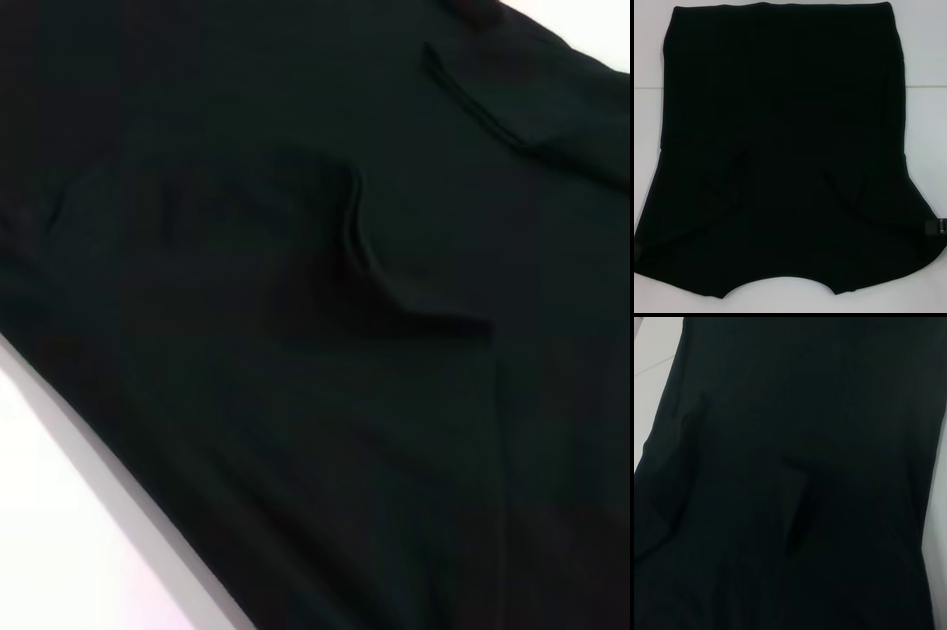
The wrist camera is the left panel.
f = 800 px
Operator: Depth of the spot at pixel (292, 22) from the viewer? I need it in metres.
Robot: It's 0.477 metres away.
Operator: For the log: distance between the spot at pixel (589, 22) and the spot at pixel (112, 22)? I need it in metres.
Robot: approx 0.342 metres
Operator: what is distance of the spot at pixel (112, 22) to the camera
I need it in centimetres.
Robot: It's roughly 43.5 centimetres from the lens.
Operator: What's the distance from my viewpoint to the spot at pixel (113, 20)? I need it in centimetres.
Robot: About 43.7 centimetres from the camera.
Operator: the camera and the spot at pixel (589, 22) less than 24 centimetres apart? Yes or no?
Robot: No.
